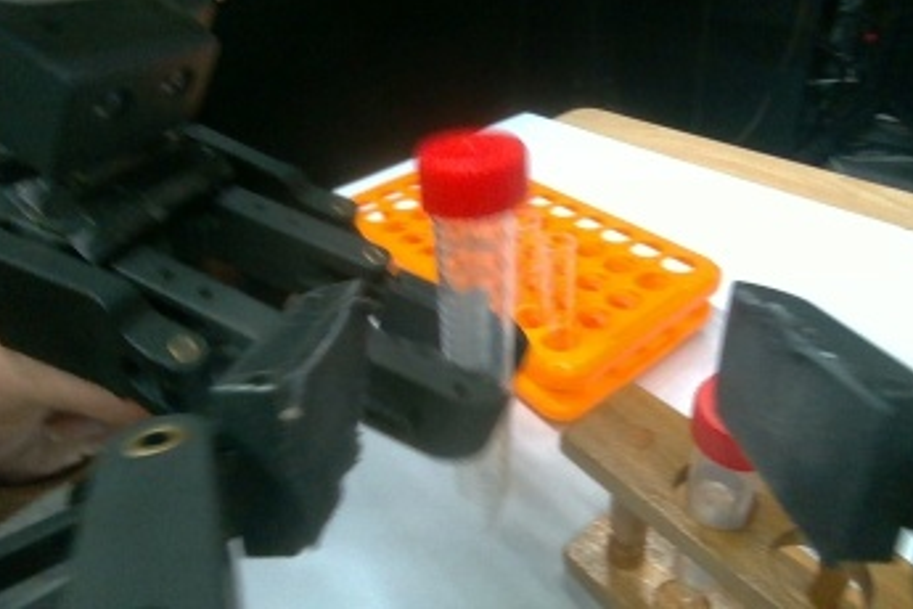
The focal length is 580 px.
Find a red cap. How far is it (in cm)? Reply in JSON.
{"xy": [469, 162], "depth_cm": 10.3}
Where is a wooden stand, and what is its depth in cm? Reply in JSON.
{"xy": [628, 443], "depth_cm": 17.8}
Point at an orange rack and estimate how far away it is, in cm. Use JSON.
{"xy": [644, 279], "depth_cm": 31.3}
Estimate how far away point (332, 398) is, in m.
0.077
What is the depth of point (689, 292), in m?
0.298
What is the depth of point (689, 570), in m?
0.177
